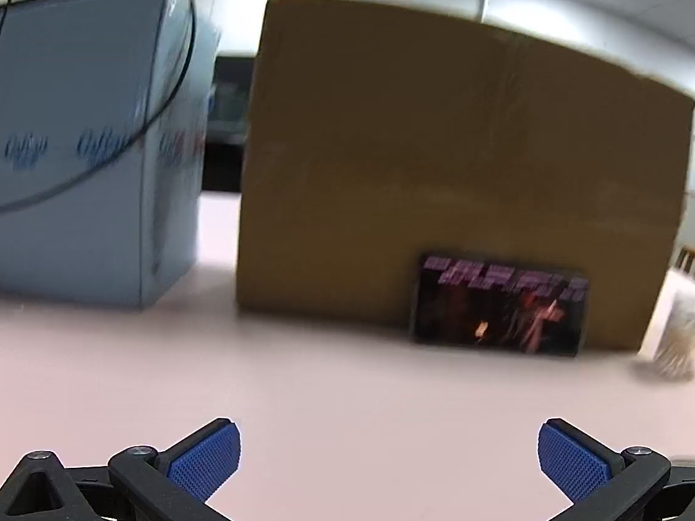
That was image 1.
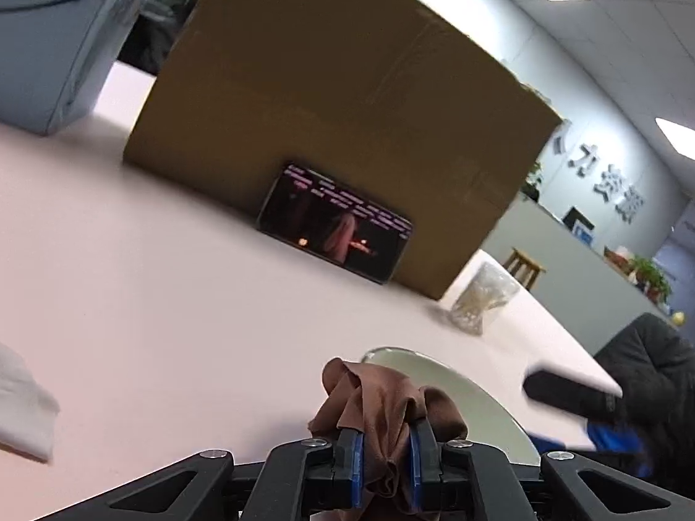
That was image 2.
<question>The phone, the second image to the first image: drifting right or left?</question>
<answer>right</answer>
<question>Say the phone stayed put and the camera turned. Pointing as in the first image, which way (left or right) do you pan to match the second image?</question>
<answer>right</answer>
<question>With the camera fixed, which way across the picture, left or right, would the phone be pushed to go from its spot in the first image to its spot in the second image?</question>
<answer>left</answer>
